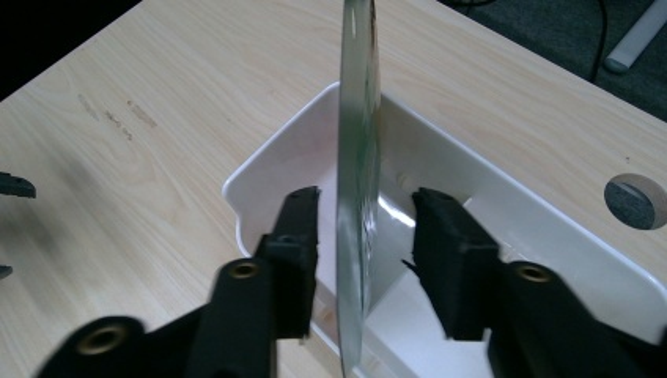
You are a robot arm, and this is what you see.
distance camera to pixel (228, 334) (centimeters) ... 5.4
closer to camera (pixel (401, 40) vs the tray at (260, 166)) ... tray at (260, 166)
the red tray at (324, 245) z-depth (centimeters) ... Red tray not found
